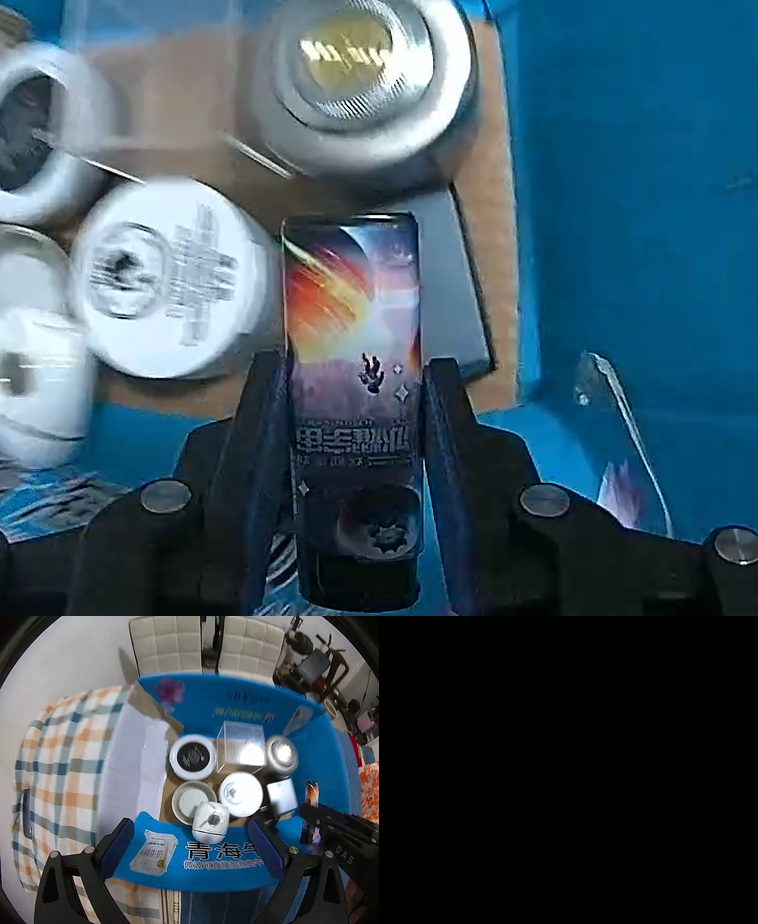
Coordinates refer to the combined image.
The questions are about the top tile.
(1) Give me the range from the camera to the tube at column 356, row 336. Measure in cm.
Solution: 11.0 centimetres
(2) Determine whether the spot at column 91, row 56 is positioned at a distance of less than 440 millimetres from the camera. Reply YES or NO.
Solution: YES
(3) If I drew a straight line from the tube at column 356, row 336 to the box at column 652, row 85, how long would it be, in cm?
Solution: 10.3 centimetres
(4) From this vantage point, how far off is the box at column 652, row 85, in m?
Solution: 0.148 metres
